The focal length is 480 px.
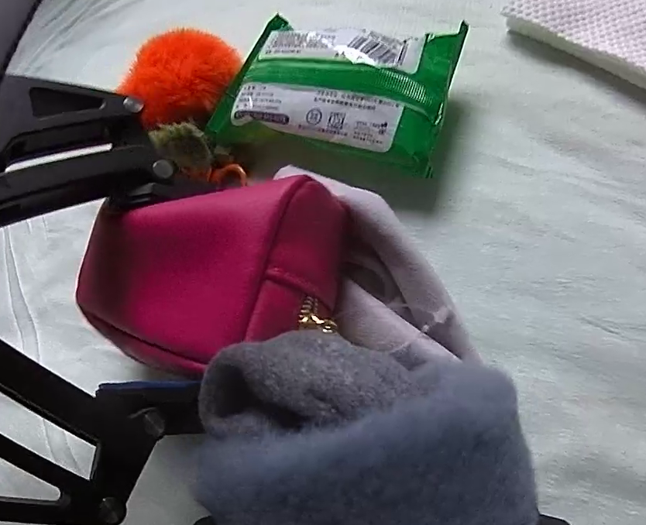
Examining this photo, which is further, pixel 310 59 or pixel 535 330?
pixel 310 59

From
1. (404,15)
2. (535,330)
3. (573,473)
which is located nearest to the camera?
(573,473)

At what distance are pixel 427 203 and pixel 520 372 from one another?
0.07 m

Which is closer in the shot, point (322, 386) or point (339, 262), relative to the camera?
point (322, 386)

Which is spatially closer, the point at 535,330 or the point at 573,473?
the point at 573,473

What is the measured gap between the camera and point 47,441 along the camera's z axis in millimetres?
198

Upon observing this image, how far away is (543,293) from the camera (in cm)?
14.0

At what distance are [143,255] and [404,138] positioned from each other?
95 millimetres

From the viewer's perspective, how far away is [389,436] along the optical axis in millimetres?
73

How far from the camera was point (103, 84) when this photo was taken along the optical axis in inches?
13.14

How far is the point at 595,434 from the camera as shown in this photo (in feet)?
0.38

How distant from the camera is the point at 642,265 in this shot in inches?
5.13

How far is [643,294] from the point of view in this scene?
0.415ft

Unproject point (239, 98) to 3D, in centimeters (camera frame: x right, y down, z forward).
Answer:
(-3.6, -7.1, 19.5)

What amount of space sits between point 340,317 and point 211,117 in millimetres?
119

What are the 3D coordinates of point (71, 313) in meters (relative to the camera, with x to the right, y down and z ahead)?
(-0.134, 0.021, 0.227)

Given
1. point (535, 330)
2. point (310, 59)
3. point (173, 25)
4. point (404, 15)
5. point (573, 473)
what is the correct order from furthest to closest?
point (173, 25) > point (404, 15) > point (310, 59) > point (535, 330) > point (573, 473)

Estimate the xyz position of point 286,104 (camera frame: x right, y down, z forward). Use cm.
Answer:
(-1.5, -6.3, 18.3)

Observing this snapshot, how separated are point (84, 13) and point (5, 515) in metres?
0.57

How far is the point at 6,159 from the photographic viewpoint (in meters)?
0.12

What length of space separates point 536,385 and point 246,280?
3.52 inches

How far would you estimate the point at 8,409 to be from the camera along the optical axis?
0.22m

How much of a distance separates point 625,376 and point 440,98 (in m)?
0.12
